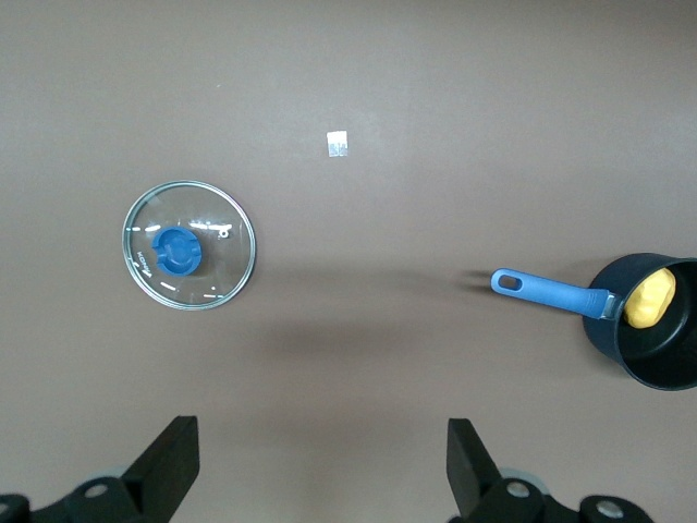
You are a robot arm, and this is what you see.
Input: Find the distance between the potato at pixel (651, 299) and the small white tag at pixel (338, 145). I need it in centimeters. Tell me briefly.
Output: 44.5 centimeters or so.
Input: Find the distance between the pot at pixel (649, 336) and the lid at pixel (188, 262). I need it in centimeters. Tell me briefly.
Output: 63.1 centimeters or so.
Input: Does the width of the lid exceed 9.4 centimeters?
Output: yes
